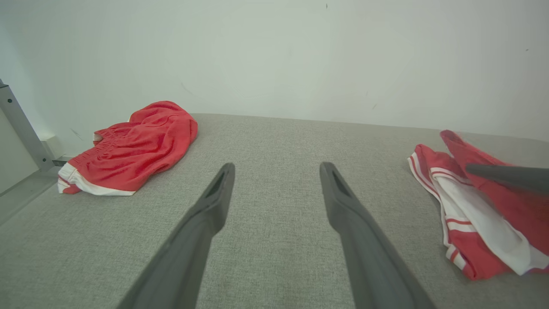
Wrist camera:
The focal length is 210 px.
Prompt: Which is more close to camera, the spot at pixel (167, 16) or the garment seen at (467, 222)? Format: JSON
Response: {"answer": "garment seen at (467, 222)"}

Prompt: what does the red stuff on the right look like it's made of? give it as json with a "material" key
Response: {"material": "fabric"}

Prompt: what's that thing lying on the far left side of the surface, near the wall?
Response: it's a crumpled red piece of clothing or cloth with a white edge.

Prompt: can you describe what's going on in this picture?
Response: two dark gripper fingers reach out over a flat grey-green surface with a pale wall behind it. a crumpled red and white piece of fabric lies on the left, and more red fabric with white stripes is on the right. another dark grey object pokes in from the right edge over the fabric there.

